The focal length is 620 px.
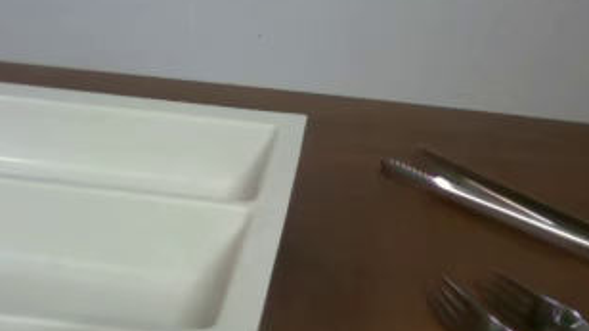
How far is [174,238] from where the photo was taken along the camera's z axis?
13.85 inches

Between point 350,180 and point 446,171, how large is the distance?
8.0 centimetres

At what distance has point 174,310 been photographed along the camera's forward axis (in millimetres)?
335

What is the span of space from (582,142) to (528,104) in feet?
0.219

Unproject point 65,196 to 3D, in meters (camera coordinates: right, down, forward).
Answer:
(-0.126, 0.017, 0.351)

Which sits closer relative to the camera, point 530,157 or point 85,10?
point 530,157

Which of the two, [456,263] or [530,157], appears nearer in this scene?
[456,263]

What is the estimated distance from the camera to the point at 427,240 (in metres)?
0.411

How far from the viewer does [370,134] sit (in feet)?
1.793

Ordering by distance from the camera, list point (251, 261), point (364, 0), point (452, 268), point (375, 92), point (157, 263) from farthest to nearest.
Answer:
1. point (375, 92)
2. point (364, 0)
3. point (452, 268)
4. point (157, 263)
5. point (251, 261)

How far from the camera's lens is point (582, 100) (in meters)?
0.597

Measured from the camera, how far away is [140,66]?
627 mm

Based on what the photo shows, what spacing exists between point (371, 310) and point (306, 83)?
12.54 inches

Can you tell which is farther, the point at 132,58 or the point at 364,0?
the point at 132,58

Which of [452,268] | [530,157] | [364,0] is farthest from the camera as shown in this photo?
[364,0]

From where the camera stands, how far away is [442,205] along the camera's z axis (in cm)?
45.2

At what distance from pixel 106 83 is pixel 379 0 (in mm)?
270

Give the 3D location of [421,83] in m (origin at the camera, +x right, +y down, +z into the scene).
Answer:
(0.125, -0.080, 0.606)

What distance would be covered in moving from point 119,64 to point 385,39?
0.261 meters

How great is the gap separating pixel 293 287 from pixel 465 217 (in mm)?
149

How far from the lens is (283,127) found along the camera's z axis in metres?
0.426

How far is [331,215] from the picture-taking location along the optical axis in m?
0.431

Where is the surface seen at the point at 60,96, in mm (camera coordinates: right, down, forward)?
(-164, -48, 450)
